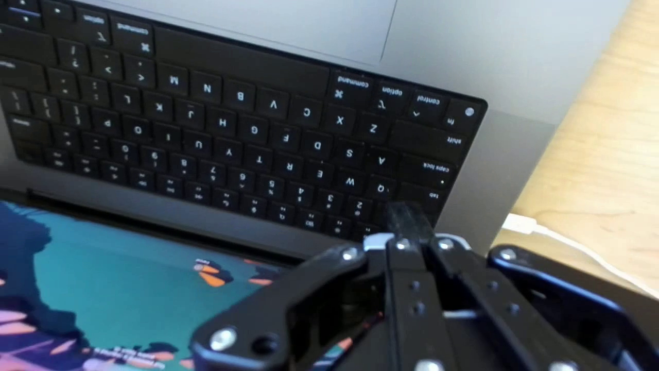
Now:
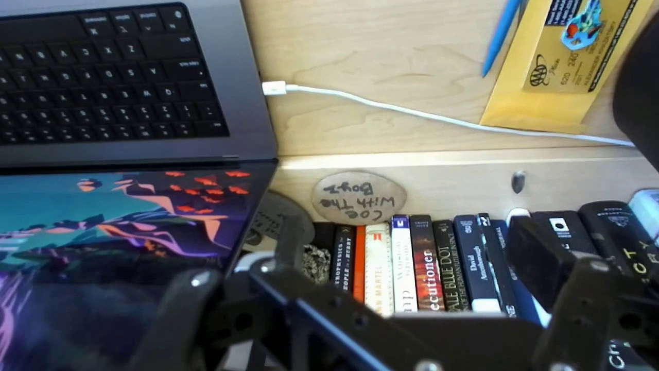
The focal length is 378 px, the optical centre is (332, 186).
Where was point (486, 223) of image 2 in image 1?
out of view
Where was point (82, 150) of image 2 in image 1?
[205, 216]
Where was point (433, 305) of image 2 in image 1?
out of view
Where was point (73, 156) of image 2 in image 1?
[187, 220]
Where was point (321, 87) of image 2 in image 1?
[562, 235]
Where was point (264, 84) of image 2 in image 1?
[510, 216]
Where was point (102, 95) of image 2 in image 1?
[287, 165]
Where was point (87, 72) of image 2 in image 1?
[288, 135]
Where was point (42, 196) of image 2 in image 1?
[150, 279]
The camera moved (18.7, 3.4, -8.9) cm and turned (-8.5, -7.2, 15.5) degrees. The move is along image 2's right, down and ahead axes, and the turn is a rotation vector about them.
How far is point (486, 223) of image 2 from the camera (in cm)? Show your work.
Match in image 1: out of view, so can't triangulate
Depth ≈ 36.1 cm
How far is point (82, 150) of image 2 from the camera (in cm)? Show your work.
Match in image 1: (205, 216)
Lens distortion: small
With the camera's turn undone = (205, 216) rotated by (8.5, 7.2, -15.5) degrees = (261, 186)
Disparity in x = 261 - 82 = 179 px
Pixels from centre = 261 - 332 = -71 px
Depth = (focal length × move right - pixels from centre × move ahead) / disparity = (378 × 18.7 - (-71) × (-8.9)) / 179 = (7068.6 - 631.9) / 179 = 6436.7 / 179 = 36.0 cm
